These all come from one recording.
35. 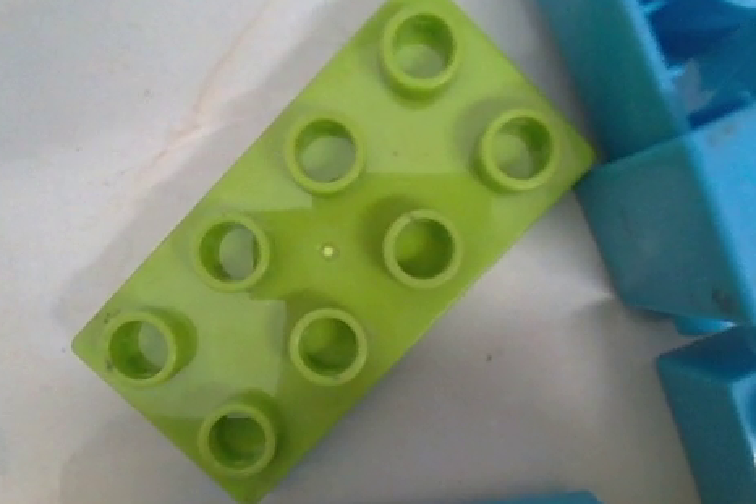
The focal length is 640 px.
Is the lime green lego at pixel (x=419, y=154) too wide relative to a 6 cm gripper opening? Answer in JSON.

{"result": false}

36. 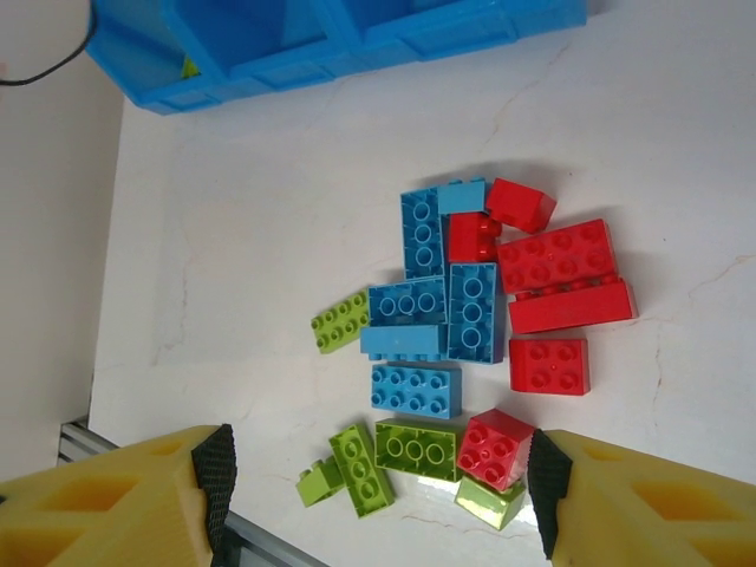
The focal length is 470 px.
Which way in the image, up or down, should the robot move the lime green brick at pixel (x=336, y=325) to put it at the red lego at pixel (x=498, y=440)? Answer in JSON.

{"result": "down"}

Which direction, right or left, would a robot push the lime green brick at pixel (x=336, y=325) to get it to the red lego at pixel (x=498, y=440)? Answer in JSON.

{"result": "right"}

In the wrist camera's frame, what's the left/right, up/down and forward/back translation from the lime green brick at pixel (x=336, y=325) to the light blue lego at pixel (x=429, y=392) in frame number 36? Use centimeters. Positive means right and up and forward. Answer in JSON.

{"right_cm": 6.8, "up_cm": -4.0, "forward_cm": -6.5}

